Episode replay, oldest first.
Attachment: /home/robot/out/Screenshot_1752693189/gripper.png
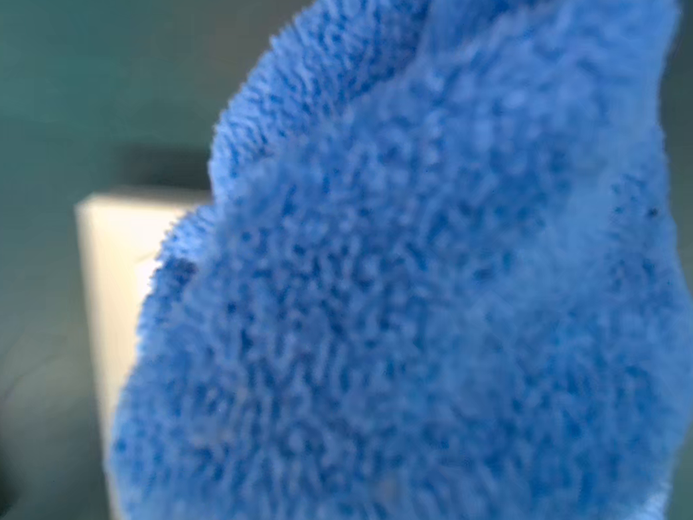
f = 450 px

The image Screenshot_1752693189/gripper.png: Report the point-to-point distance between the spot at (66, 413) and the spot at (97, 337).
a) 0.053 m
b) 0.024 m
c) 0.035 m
a) 0.053 m
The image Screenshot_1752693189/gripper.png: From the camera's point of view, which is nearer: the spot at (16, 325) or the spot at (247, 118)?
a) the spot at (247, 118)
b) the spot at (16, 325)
a) the spot at (247, 118)
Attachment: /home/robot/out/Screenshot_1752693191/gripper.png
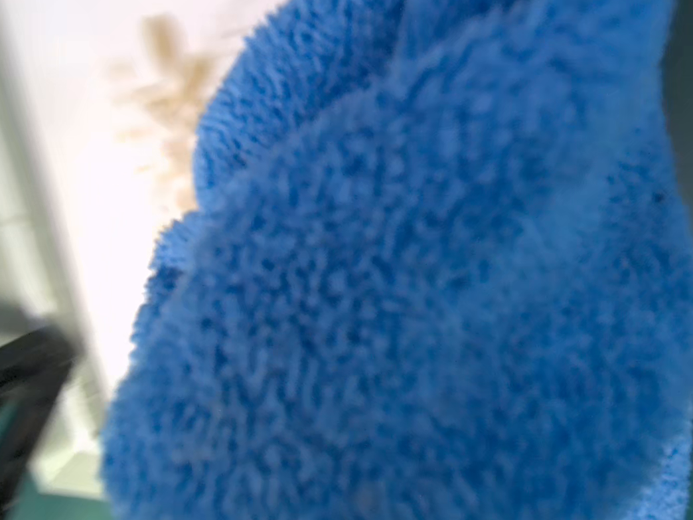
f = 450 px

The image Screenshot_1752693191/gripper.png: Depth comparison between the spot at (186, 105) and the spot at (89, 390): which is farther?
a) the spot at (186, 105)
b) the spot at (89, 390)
b) the spot at (89, 390)
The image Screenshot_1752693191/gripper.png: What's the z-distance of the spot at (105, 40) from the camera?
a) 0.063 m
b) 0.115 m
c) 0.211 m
b) 0.115 m
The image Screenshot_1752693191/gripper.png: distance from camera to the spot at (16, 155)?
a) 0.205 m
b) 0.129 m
b) 0.129 m
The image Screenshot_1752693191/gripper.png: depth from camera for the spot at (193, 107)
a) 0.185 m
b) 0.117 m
b) 0.117 m
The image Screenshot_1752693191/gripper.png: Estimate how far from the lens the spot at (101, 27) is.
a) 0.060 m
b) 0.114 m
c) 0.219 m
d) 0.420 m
b) 0.114 m
